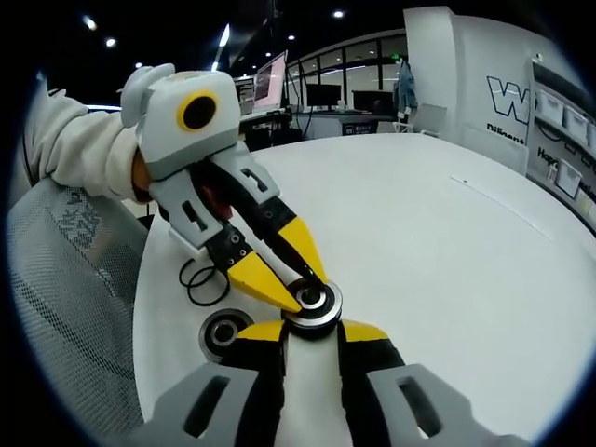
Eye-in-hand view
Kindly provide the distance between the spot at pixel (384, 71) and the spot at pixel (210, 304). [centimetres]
I'd say 406.2 centimetres.
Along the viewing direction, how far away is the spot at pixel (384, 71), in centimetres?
Around 253.2 centimetres.
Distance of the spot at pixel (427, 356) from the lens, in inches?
Approximately 3.7 inches.
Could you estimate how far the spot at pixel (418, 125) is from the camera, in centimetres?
Its depth is about 181.7 centimetres.
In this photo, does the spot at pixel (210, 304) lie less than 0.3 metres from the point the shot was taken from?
yes
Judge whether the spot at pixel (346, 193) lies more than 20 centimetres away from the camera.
yes
